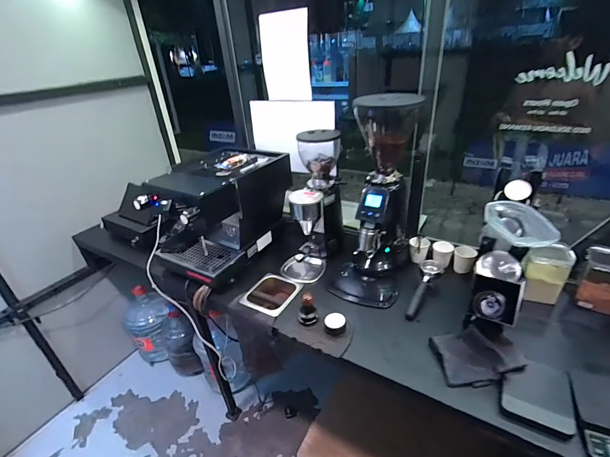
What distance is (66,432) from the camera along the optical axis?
1642 mm

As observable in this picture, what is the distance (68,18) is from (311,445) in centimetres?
226.6

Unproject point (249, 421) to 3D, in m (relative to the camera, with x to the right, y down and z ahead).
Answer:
(-0.285, 0.994, 1.616)

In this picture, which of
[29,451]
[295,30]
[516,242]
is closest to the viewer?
[516,242]

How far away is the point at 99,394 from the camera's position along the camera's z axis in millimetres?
1822

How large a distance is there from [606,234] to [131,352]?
7.916 ft

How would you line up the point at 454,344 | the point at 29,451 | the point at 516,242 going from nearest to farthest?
the point at 516,242
the point at 454,344
the point at 29,451

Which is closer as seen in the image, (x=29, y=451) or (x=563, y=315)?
(x=563, y=315)

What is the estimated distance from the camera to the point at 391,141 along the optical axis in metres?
0.947

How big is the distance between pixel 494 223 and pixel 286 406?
140.7 cm

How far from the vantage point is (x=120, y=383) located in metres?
1.883

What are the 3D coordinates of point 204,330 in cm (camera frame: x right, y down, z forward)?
(-42.6, 43.2, 133.1)

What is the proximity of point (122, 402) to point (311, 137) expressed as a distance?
179.0cm

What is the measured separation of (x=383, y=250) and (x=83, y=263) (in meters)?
1.552

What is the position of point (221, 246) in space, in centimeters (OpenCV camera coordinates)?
(-31.5, 6.8, 118.8)

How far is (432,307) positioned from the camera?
1.004 metres

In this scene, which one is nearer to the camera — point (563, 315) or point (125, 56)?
point (563, 315)

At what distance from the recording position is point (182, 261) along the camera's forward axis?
1204 mm

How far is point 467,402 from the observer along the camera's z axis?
0.726m

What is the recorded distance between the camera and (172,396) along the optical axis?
1768mm

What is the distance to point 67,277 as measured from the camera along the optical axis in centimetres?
159.3

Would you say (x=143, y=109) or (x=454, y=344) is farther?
(x=143, y=109)

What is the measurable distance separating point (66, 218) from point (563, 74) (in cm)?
204.5
